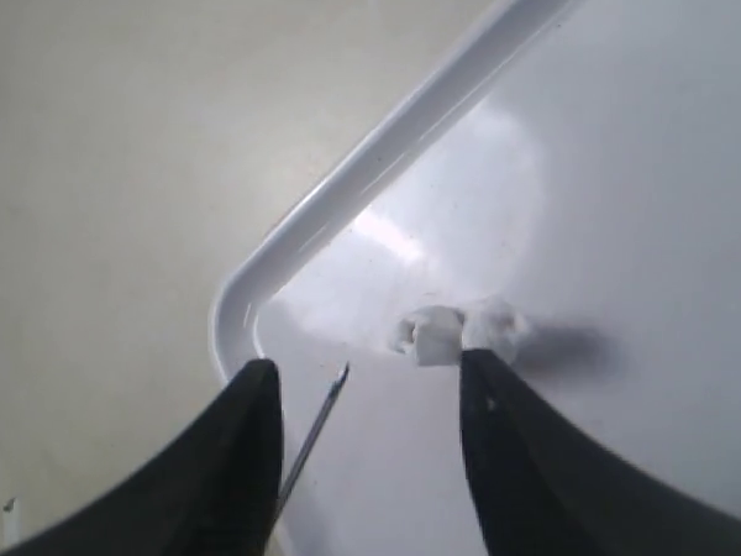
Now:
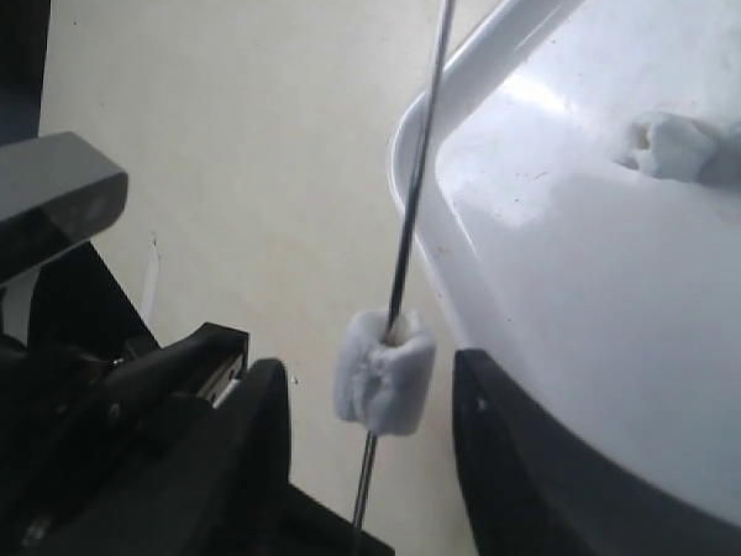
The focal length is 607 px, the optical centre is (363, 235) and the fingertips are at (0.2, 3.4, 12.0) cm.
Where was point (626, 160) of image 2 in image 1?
[398, 349]
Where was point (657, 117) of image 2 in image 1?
[421, 319]
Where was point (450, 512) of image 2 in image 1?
out of view
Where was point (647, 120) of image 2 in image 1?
[414, 319]
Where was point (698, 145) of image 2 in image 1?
[451, 339]
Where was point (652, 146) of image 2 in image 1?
[416, 342]
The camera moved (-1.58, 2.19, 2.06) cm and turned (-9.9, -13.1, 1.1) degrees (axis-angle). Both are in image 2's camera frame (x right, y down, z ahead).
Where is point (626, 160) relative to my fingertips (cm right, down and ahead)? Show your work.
In image 1: (398, 349)
Lens distortion: small
With the camera's turn undone = (398, 349) rotated by (9.9, 13.1, -1.1) degrees = (541, 243)
Shift in x = 541 - 626 = -85 px
Pixels from centre = 541 - 363 = 178 px
Depth = (focal length · move right - pixels from centre · move ahead) / shift = (607 · (-1.58) - 178 · 2.06) / (-85) = (-959.06 - 366.68) / (-85) = -1325.74 / (-85) = 15.6 cm
Right of the camera = (x - centre x) · depth / focal length = (626 - 363) · 15.6 / 607 = 6.8 cm
Down from the camera = (y - centre y) · depth / focal length = (160 - 235) · 15.6 / 607 = -1.9 cm
From the fingertips = (right, down, depth) - fingertips = (6.8, -1.9, 15.6) - (0.2, 3.4, 12.0) = (6.6, -5.3, 3.6) cm
Would the fingertips close on that exact spot? no
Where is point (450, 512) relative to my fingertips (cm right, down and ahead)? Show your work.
In image 1: out of view, so can't triangulate
Depth ≈ 24.7 cm
Right of the camera ≈ 3.5 cm
Down from the camera ≈ 11.1 cm
From the fingertips = (right, down, depth) - fingertips = (3.5, 11.1, 24.7) - (0.2, 3.4, 12.0) = (3.3, 7.7, 12.7) cm
Would the fingertips close on that exact spot? no
